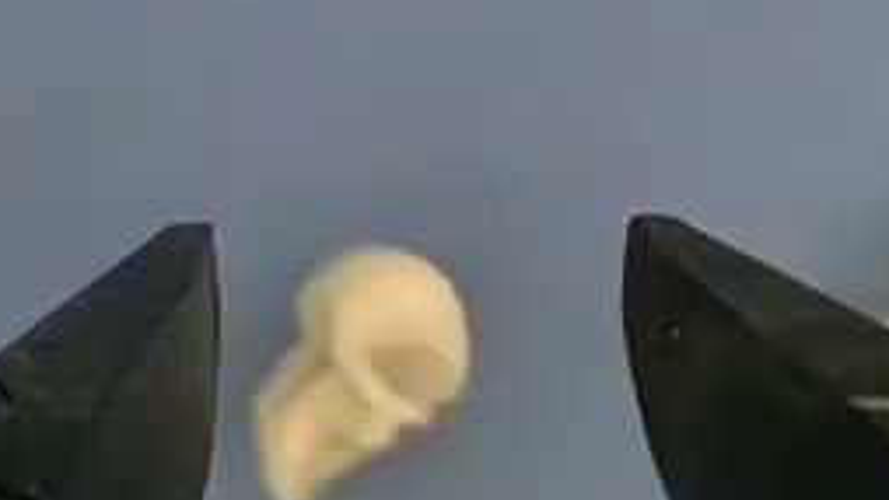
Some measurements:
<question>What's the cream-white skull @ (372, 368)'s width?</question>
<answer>approximately 3.0 centimeters</answer>
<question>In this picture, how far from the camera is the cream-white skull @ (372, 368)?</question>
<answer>approximately 14.3 centimeters</answer>
